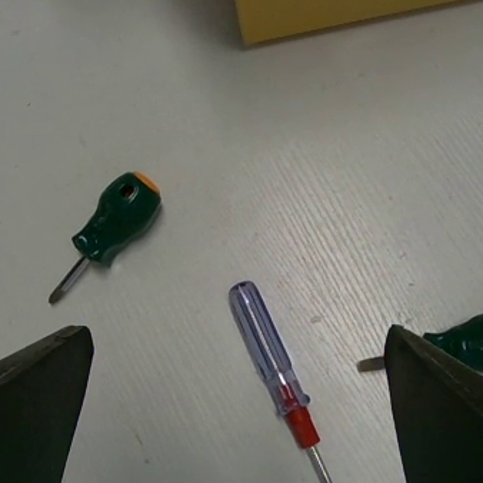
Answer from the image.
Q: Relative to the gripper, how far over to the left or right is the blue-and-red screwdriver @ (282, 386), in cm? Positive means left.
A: -1.8
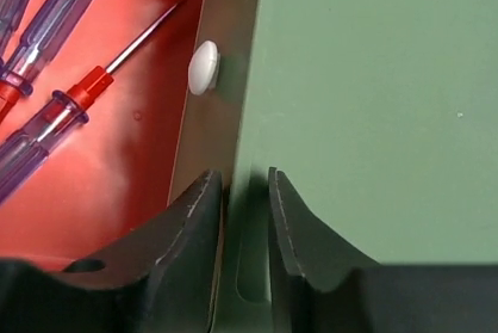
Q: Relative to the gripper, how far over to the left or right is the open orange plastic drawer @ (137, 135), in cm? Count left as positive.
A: +6.8
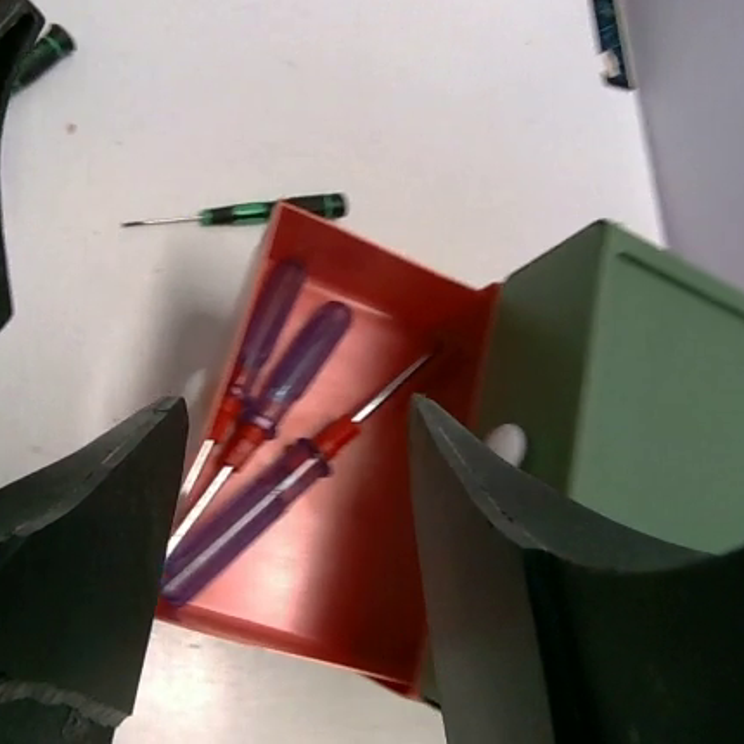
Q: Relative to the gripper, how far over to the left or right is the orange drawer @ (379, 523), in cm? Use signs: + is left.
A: -3.4
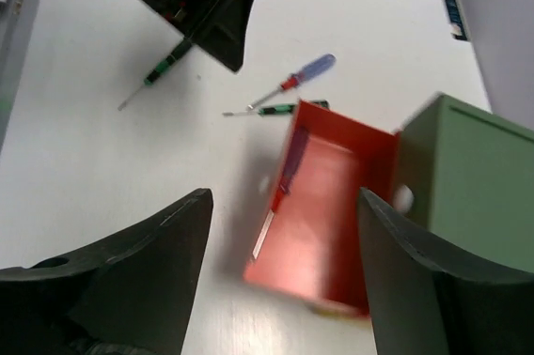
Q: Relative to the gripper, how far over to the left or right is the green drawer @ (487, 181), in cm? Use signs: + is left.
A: -15.6
